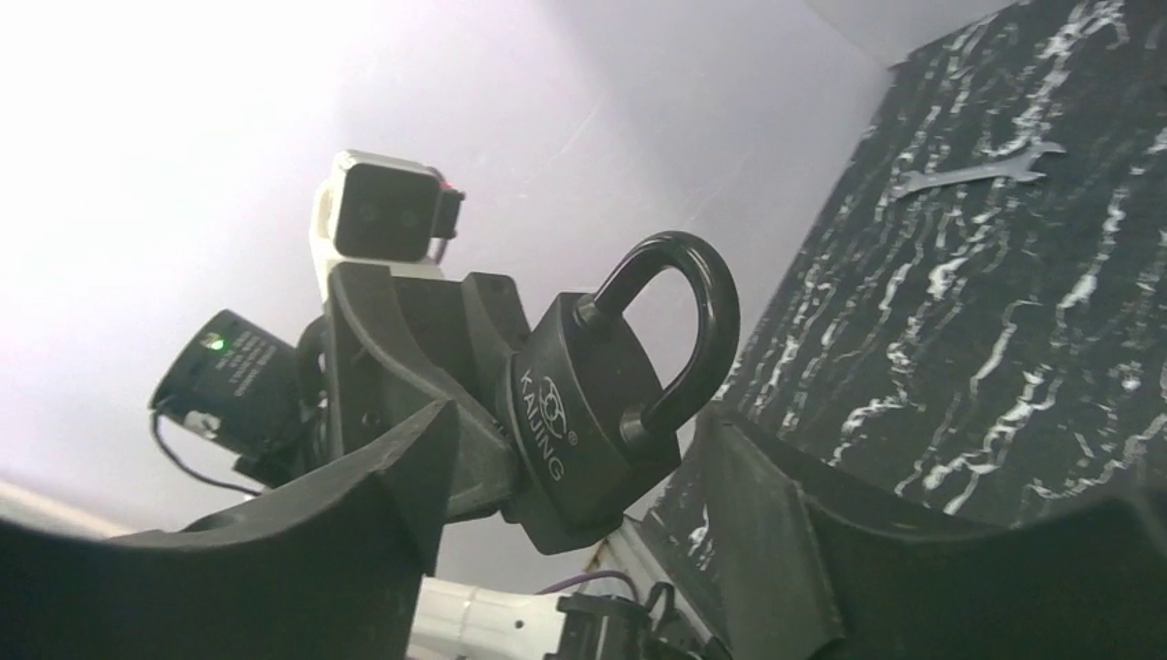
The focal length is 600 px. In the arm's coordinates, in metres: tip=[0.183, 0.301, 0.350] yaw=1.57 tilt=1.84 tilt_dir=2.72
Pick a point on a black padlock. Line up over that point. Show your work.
Black padlock: pixel (593, 418)
Spot straight below the gripper: (553, 406)
Error right in the picture ≈ 0.007 m
Error up in the picture ≈ -0.010 m
Picture right, in the arm's axes = (cos(yaw), sin(yaw)) = (cos(1.57), sin(1.57)) = (0.001, 1.000)
Picture up, in the arm's axes = (-sin(yaw), cos(yaw)) = (-1.000, 0.001)
Move = error right × picture right + error up × picture up = 0.007 × (0.001, 1.000) + (-0.010) × (-1.000, 0.001) = (0.010, 0.007) m
Goal = tip + move = (0.183, 0.301) + (0.010, 0.007) = (0.193, 0.308) m
Distance to move = √(0.010² + 0.007²) = 0.012 m
Already lined up (within 0.02 m)? 0.012 < 0.02, so yes
